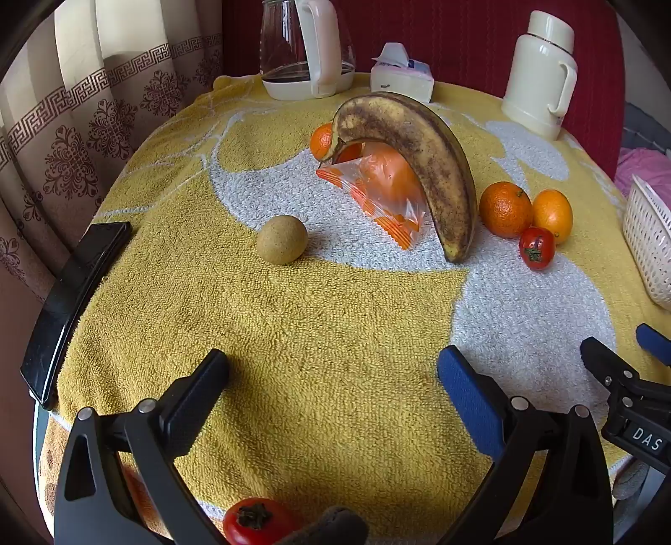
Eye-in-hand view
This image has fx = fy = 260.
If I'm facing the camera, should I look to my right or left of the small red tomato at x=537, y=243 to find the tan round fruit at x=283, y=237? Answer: Right.
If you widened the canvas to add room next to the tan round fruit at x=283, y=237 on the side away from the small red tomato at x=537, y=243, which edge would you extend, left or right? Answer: Left.
